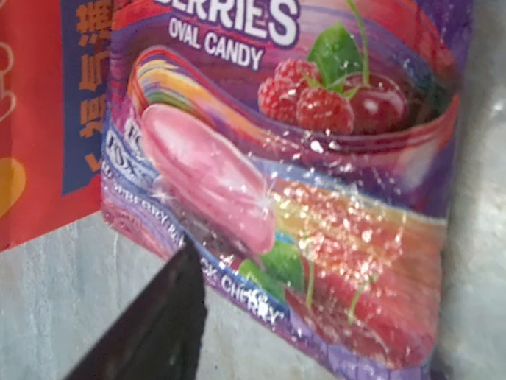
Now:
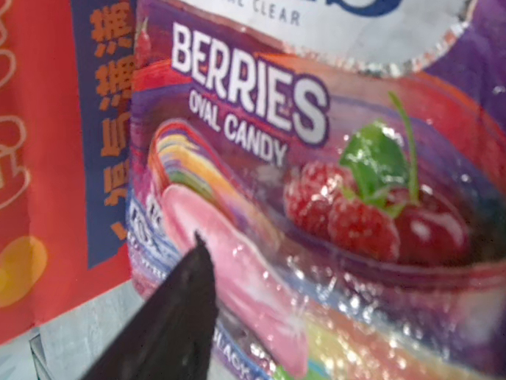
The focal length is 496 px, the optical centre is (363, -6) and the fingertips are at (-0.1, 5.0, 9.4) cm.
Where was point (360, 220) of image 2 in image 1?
[322, 104]
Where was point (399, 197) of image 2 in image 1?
[354, 82]
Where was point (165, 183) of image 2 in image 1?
[145, 105]
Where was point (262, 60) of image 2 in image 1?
out of view
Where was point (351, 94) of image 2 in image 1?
[317, 3]
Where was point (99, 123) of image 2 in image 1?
[78, 58]
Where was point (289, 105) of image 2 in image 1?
[265, 17]
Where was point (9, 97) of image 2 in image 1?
[1, 24]
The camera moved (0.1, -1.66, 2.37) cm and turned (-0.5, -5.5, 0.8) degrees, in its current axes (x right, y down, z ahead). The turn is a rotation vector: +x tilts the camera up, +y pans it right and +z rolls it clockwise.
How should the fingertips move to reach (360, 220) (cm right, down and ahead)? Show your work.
Match in image 1: (322, 104)
Lens distortion: small
Without the rotation = (322, 104) rotated by (0.5, 5.5, -0.8) degrees = (371, 99)
Parallax in y = 99 - 220 = -121 px
Pixels from centre = 99 - (-6) = 105 px
Depth = (focal length * move down - pixels from centre * move ahead) / parallax = (496 * (-1.66) - 105 * 2.37) / (-121) = (-823.36 - 248.85) / (-121) = -1072.21 / (-121) = 8.9 cm
Right of the camera ≈ -0.1 cm
Down from the camera ≈ 3.8 cm
From the fingertips = (right, down, depth) - fingertips = (-0.1, 3.8, 8.9) - (-0.1, 5.0, 9.4) = (0.0, -1.2, -0.5) cm
Between the fingers? maybe
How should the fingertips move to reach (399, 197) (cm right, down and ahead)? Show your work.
Match in image 1: (354, 82)
Lens distortion: small
Without the rotation = (354, 82) rotated by (0.5, 5.5, -0.8) degrees = (403, 78)
Parallax in y = 78 - 197 = -119 px
Pixels from centre = 78 - (-6) = 84 px
Depth = (focal length * move down - pixels from centre * move ahead) / parallax = (496 * (-1.66) - 84 * 2.37) / (-119) = (-823.36 - 199.08) / (-119) = -1022.44 / (-119) = 8.6 cm
Right of the camera ≈ 0.6 cm
Down from the camera ≈ 3.3 cm
From the fingertips = (right, down, depth) - fingertips = (0.6, 3.3, 8.6) - (-0.1, 5.0, 9.4) = (0.7, -1.7, -0.8) cm
Between the fingers? no
